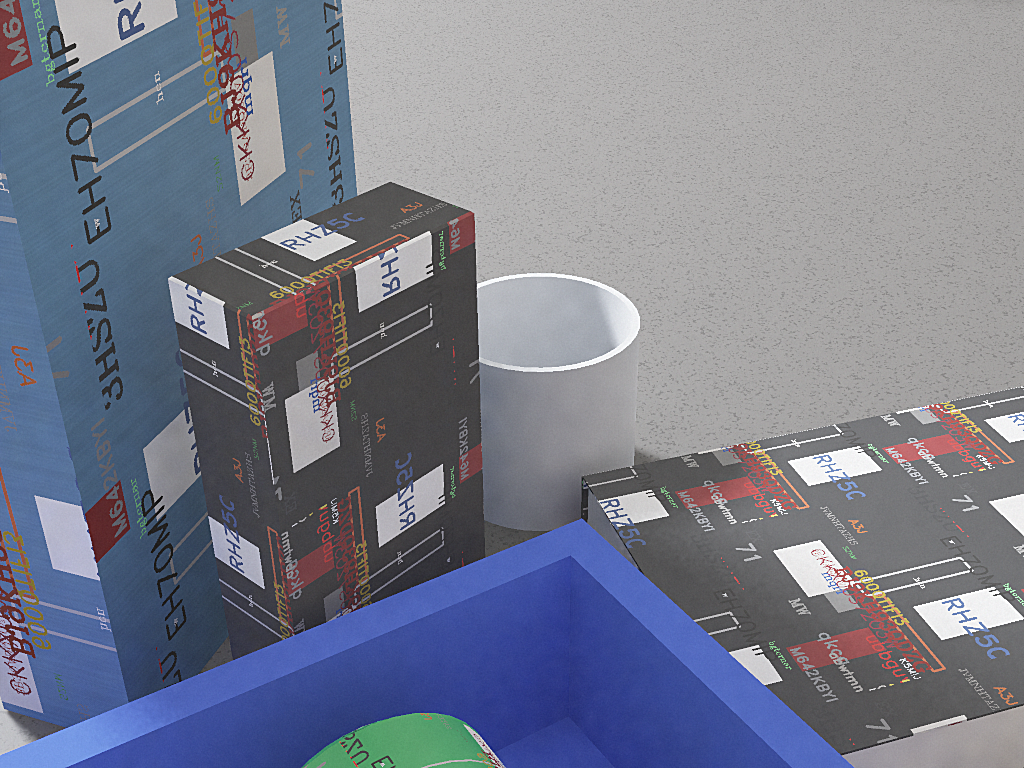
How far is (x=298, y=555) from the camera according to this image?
398 mm

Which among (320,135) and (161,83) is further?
(320,135)

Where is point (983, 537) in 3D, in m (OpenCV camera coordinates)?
(0.175, 0.057, 0.491)

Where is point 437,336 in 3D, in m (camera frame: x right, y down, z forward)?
(-0.023, -0.015, 0.412)

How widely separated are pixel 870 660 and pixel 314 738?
0.183 metres

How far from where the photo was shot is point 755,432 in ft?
2.013

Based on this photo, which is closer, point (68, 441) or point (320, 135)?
point (68, 441)

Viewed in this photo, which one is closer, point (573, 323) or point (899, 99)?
point (573, 323)

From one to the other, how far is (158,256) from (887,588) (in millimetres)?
273

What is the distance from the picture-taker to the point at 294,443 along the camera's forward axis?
0.379 meters

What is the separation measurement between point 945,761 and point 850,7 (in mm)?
891

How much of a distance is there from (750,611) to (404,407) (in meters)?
0.144

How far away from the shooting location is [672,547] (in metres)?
0.489

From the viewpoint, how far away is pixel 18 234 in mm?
351

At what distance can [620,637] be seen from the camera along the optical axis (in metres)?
0.411

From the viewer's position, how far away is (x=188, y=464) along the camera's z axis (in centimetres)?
45.3

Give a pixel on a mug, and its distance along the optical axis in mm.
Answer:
[553, 405], 521 mm

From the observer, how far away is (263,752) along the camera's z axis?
0.389 m
